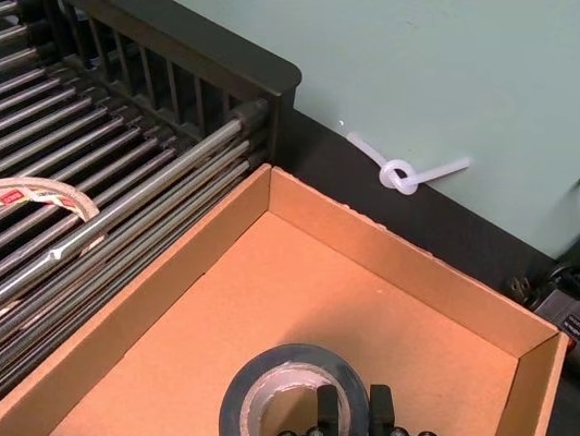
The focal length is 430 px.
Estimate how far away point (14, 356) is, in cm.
17.1
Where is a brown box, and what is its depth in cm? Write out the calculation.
Location: (108, 431)
Opposite edges: (64, 343), (565, 343)
Size in the image = 565 - 64 = 501 px
Actual size: about 23.9 cm
Depth = focal length * actual size / size in the image = 430 * 23.9 / 501 = 20.5 cm
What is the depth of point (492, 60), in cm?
24.8
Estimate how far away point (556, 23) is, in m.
0.219
